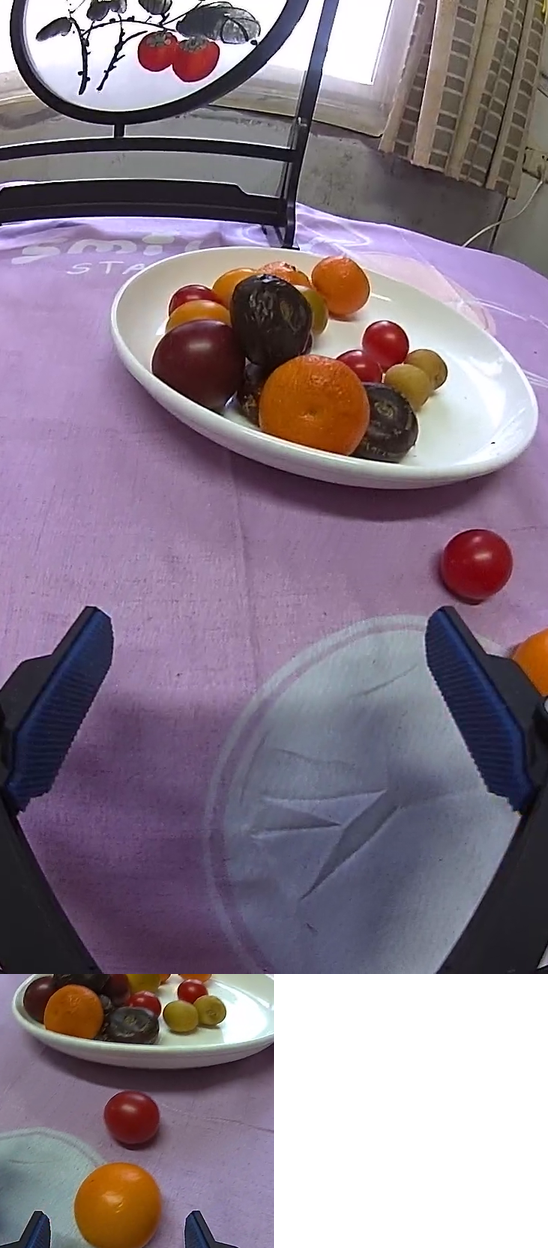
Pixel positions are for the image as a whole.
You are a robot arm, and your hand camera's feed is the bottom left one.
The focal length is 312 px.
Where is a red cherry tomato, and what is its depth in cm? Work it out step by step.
Position in the image: (131, 1116)
Edges: (103, 1117), (160, 1121)
Size in the image = √((160 − 103)² + (1121 − 1117)²) = 57 px
Actual size ≈ 3.0 cm
Distance = focal length × actual size ÷ size in the image = 312 × 3.0 ÷ 57 = 16.4 cm
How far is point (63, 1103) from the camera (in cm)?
20.0
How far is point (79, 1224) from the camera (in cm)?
12.7
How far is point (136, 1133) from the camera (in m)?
0.160
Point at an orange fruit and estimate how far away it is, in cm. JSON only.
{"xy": [118, 1207], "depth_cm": 11.9}
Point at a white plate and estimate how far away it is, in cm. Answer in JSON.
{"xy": [238, 1048], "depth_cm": 17.3}
